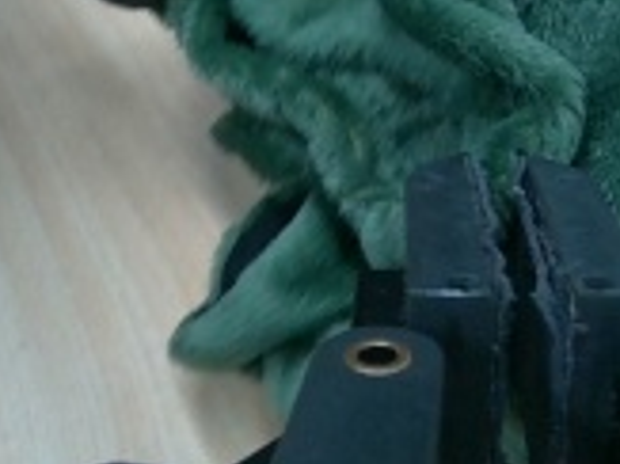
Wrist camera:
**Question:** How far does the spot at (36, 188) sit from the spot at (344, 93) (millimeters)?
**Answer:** Straight line: 115 millimeters.

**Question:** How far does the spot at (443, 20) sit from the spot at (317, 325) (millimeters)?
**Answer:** Straight line: 57 millimeters.

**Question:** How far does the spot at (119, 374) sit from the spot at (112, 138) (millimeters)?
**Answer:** Straight line: 75 millimeters.

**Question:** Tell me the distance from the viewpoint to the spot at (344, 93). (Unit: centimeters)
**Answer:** The depth is 16.0 centimeters.

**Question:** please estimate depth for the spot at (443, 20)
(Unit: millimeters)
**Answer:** Approximately 135 millimeters.

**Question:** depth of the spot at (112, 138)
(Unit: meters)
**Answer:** About 0.243 meters.

